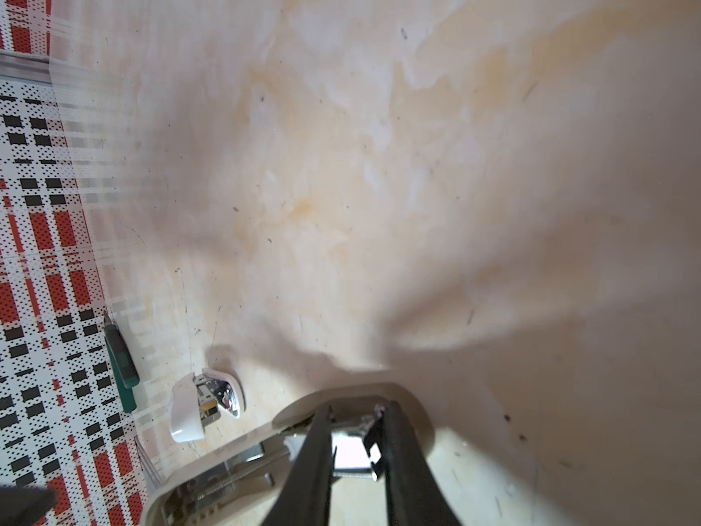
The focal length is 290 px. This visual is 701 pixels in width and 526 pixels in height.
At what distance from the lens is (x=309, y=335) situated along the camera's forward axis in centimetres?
13.5

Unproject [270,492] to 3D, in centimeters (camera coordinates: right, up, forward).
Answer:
(-3.3, -8.8, 12.3)

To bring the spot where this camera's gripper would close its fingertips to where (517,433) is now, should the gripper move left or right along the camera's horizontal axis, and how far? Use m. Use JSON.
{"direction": "right", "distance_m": 0.044}

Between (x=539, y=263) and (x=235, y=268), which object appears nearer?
(x=539, y=263)

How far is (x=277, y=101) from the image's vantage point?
11.9cm

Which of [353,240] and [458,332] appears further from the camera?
[353,240]

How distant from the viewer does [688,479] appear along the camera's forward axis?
0.057 m

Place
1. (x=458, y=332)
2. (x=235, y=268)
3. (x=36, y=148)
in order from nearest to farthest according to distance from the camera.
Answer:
1. (x=458, y=332)
2. (x=235, y=268)
3. (x=36, y=148)

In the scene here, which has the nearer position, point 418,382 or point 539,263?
point 539,263

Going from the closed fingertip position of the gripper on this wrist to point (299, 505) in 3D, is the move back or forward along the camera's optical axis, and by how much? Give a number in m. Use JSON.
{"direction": "back", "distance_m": 0.036}

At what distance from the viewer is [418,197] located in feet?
0.277

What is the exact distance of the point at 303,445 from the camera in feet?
0.249

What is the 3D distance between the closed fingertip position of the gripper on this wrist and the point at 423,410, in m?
0.025

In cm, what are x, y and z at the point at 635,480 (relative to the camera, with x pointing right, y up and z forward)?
(6.2, -4.4, 6.3)

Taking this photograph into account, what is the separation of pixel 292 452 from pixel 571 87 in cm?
14.0

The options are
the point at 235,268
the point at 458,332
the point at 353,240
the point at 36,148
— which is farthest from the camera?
the point at 36,148

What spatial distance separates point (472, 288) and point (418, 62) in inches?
2.29

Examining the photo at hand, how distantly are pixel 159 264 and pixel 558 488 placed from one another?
0.319 metres

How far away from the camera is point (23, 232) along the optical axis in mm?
579

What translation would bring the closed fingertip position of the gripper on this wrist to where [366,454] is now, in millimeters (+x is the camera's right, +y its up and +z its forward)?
(5, -10, 2)

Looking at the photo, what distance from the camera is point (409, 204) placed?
0.284ft

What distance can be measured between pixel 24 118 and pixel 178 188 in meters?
0.671

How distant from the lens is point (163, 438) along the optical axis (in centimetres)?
44.0

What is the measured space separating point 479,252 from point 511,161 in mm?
22

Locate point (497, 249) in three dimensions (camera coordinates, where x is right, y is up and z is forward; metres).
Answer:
(0.037, 0.003, 0.073)

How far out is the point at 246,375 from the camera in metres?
0.193

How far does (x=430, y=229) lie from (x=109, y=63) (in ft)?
1.187
